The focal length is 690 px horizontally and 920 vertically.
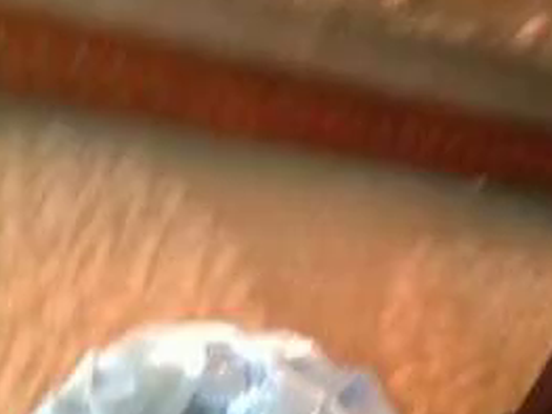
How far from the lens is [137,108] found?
32.34 inches

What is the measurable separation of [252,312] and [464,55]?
1.271 feet

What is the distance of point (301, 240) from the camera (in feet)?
3.041

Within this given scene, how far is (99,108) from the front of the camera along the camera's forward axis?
31.98 inches

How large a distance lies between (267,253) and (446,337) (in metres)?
0.255

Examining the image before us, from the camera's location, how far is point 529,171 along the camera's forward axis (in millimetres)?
1063

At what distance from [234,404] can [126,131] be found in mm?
593

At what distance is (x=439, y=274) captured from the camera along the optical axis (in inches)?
38.62

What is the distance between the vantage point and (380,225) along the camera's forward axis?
100.6 centimetres

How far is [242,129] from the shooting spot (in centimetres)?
87.0

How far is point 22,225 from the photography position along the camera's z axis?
78.5 centimetres

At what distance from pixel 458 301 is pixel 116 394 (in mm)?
682

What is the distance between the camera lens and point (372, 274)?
0.933 m

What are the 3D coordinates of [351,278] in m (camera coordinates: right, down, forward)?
(0.104, 0.072, 0.914)

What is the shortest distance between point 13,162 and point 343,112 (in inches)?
15.73

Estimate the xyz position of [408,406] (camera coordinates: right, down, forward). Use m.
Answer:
(0.161, 0.180, 0.804)

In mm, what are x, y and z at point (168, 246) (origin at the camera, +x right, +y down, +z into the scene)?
(-125, 37, 838)

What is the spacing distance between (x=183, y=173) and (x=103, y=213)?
12.9cm
